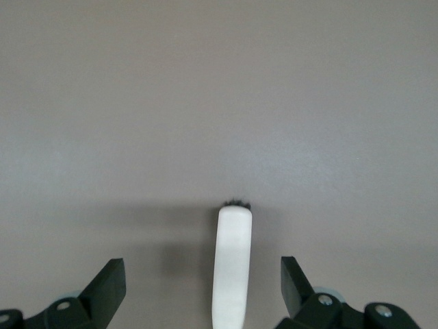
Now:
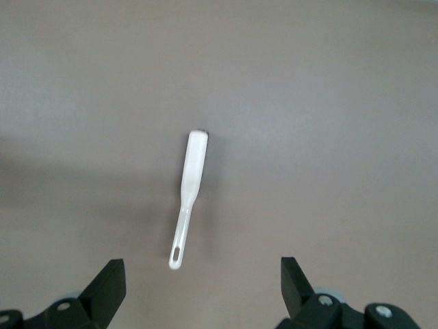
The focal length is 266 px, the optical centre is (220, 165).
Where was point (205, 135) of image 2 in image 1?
[246, 214]
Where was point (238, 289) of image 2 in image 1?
out of view
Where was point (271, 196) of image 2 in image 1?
hidden
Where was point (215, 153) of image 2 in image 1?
[264, 236]
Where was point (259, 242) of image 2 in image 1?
out of view
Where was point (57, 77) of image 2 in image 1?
[14, 141]
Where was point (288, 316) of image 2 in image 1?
on the gripper
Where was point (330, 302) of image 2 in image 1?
on the gripper
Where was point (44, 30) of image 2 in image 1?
out of view
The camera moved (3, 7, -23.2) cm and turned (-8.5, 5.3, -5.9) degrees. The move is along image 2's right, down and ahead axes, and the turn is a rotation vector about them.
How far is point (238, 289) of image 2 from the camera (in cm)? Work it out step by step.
Same point in image 1: out of view, so can't triangulate
Depth by eye: about 60.6 cm
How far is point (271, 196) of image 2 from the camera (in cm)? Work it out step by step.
Same point in image 1: hidden, so can't triangulate
Depth by eye: about 59.1 cm
